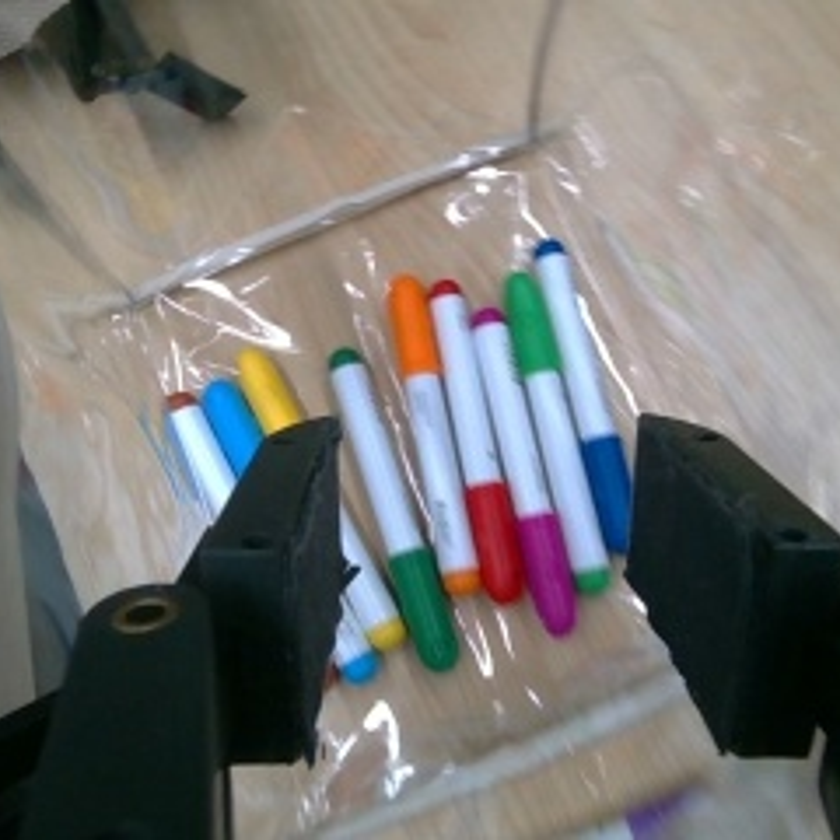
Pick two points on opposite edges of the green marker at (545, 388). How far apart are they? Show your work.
Actual span ≈ 13.1 cm
Endpoints: (516, 273), (597, 589)
Span in pixels = √((597 - 516)² + (589 - 273)²) = 326 px
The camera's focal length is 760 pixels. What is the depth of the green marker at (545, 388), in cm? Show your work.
Depth = focal length × actual span / span in pixels = 760 × 13.1 / 326 = 30.5 cm
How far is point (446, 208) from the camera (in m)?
0.344
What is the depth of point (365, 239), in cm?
34.2
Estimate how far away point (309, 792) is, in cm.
28.4
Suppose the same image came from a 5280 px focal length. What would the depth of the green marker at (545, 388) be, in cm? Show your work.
Depth = focal length × actual span / span in pixels = 5280 × 13.1 / 326 = 212.2 cm
